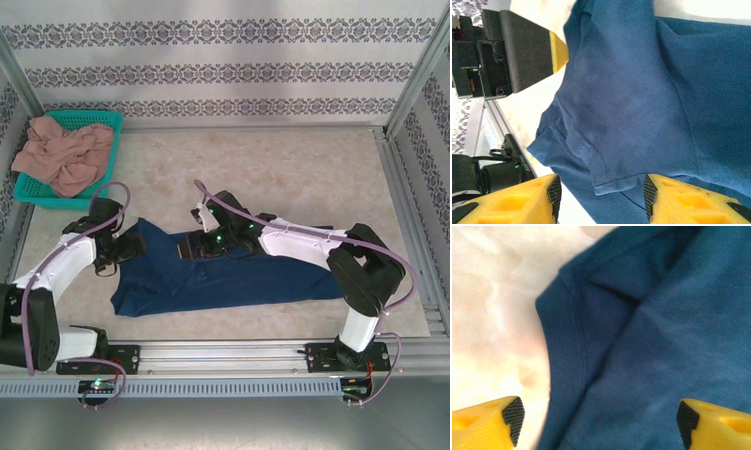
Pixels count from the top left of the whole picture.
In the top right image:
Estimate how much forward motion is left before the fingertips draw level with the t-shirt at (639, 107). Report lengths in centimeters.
Still 8.9 cm.
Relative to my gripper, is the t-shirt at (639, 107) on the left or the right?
Looks like right.
